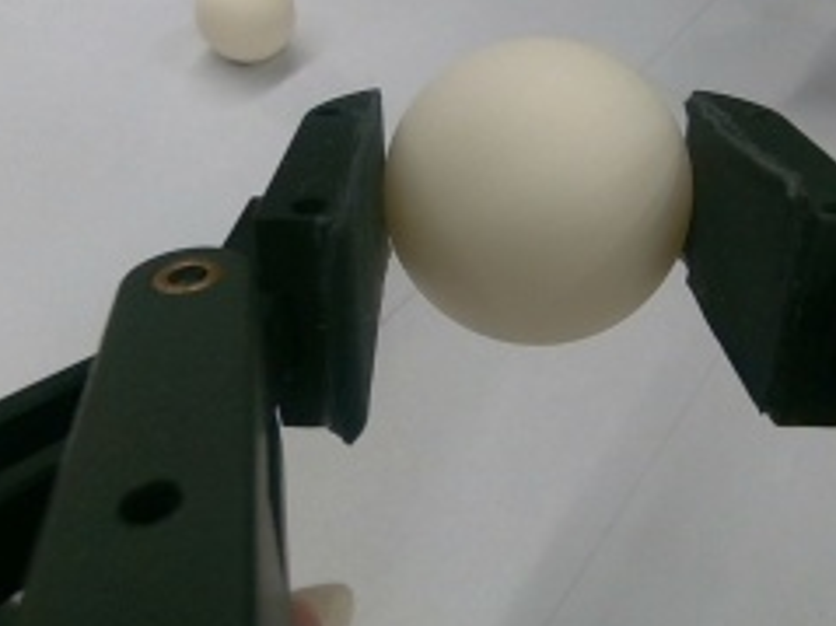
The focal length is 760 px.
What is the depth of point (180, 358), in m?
0.065
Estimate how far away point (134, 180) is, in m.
0.276
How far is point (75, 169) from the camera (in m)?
0.277
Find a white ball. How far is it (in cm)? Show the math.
Position in the image: (246, 5)
Endpoints: (197, 12), (295, 12)
Apparent size = 295 - 197 = 98 px
Physical size: about 3.8 cm
Depth = focal length * physical size / apparent size = 760 * 3.8 / 98 = 29.5 cm
